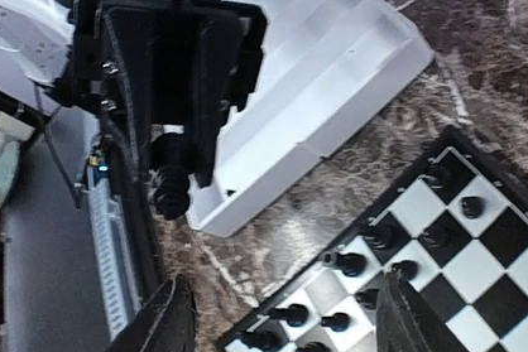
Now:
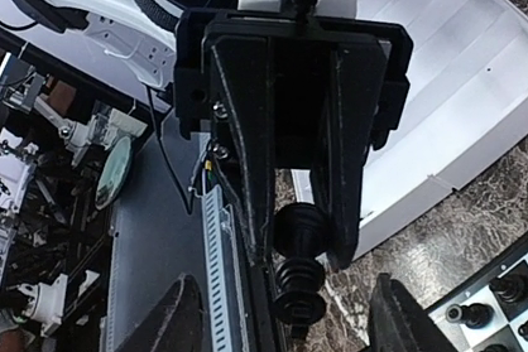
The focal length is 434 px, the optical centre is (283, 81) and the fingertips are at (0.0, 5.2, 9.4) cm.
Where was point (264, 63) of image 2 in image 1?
[147, 28]
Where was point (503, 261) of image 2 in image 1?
[370, 213]
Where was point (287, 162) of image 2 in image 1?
[162, 117]
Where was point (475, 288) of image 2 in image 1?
[347, 240]
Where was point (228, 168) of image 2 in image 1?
[115, 116]
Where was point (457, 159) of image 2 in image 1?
[321, 128]
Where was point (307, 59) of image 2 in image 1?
[181, 30]
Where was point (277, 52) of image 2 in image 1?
[157, 21]
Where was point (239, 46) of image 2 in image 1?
[127, 14]
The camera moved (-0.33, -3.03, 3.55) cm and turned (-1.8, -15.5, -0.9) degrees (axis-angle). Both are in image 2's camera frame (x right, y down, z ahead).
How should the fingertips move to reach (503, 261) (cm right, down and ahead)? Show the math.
Same point in image 1: (370, 213)
Lens distortion: too large to triangulate
Estimated depth ≈ 25.1 cm
Right of the camera ≈ 14.9 cm
Down from the camera ≈ 12.2 cm
Offset = (right, down, depth) - fingertips = (14.9, 12.2, 25.1) - (0.0, 5.2, 9.4) = (14.9, 7.0, 15.7) cm
Between the fingers? no
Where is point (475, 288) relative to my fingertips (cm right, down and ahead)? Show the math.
Same point in image 1: (347, 240)
Lens distortion: too large to triangulate
Estimated depth ≈ 25.7 cm
Right of the camera ≈ 13.3 cm
Down from the camera ≈ 14.3 cm
Offset = (right, down, depth) - fingertips = (13.3, 14.3, 25.7) - (0.0, 5.2, 9.4) = (13.3, 9.1, 16.3) cm
Between the fingers? no
